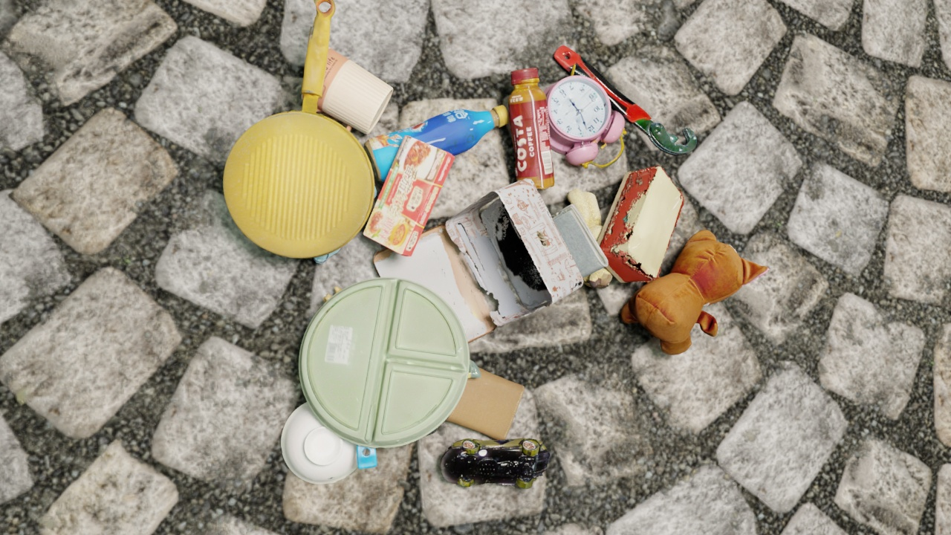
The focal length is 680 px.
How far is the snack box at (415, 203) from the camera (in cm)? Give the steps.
Edges: (430, 144), (386, 247)
Real span ≈ 15.4 cm
Apparent span = √((430 - 386)² + (247 - 144)²) = 112 px
Depth = focal length × real span / apparent span = 680 × 15.4 / 112 = 93.5 cm
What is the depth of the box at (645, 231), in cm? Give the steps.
Edges: (659, 166), (619, 281)
Real span ≈ 18.0 cm
Apparent span = √((659 - 619)² + (281 - 166)²) = 122 px
Depth = focal length × real span / apparent span = 680 × 18.0 / 122 = 100.3 cm
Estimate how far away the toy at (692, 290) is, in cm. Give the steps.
Edges: (737, 252), (662, 350)
Real span ≈ 18.5 cm
Apparent span = √((737 - 662)² + (350 - 252)²) = 123 px
Depth = focal length × real span / apparent span = 680 × 18.5 / 123 = 102.3 cm
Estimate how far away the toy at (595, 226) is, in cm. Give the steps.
Edges: (578, 188), (600, 288)
Real span ≈ 15.6 cm
Apparent span = √((600 - 578)² + (288 - 188)²) = 102 px
Depth = focal length × real span / apparent span = 680 × 15.6 / 102 = 104.0 cm
